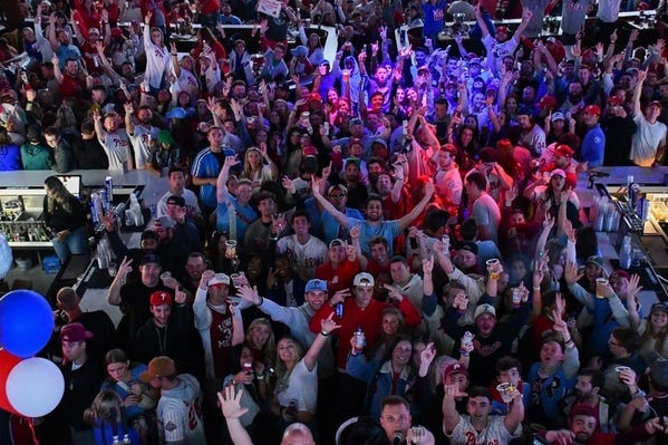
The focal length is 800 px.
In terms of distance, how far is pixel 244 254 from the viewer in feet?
19.1

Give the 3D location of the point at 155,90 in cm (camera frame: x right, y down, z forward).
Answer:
(-199, -146, 890)

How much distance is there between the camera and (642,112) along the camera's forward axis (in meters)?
7.49

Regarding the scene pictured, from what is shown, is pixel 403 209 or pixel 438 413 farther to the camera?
pixel 403 209

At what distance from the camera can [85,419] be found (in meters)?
4.39

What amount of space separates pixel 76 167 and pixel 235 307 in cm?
330

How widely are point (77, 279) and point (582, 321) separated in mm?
3789

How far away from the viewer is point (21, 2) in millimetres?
13277

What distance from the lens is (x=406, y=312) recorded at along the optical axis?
486 centimetres

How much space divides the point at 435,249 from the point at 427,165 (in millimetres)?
1731

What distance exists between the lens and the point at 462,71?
8.91 m

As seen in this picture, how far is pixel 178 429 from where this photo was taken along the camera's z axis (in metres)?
4.28

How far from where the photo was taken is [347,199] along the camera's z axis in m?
6.21

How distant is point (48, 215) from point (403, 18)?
21.5 ft

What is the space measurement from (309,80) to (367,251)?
3.30 metres

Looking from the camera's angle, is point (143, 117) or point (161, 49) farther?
point (161, 49)

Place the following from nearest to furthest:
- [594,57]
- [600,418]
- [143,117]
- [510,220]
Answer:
[600,418] → [510,220] → [143,117] → [594,57]

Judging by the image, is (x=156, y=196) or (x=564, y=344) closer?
(x=564, y=344)

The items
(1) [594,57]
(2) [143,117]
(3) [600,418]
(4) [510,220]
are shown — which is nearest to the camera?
(3) [600,418]

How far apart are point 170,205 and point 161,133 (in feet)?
5.84

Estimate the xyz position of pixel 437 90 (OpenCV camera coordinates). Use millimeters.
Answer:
(1095, -1388, 8448)

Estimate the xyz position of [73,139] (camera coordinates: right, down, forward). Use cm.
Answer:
(-238, -75, 728)

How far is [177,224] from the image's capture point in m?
5.71
